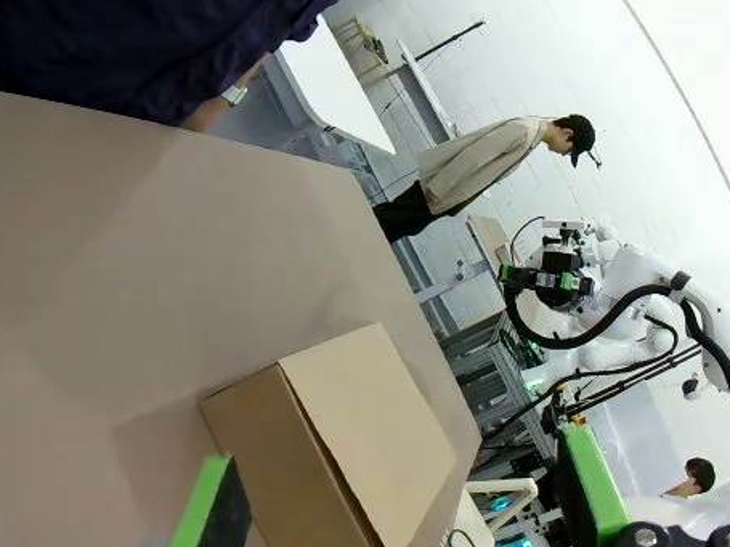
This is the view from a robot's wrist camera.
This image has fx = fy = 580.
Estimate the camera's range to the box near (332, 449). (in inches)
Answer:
About 16.8 inches
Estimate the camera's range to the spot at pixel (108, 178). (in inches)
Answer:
About 18.6 inches
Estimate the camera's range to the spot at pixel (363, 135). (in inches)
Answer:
About 52.2 inches
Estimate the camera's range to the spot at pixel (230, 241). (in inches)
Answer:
About 24.0 inches
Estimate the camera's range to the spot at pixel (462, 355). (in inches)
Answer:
About 108.0 inches
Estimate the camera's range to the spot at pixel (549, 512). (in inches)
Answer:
About 101.2 inches
